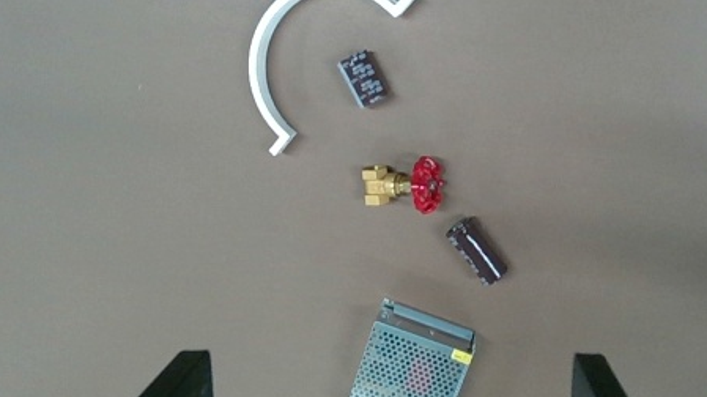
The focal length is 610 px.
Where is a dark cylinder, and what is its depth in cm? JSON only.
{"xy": [476, 252], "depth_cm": 57.1}
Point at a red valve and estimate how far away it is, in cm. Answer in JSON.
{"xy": [419, 185], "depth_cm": 53.9}
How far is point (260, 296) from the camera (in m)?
0.63
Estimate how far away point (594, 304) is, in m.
0.59
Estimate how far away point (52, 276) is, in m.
0.65
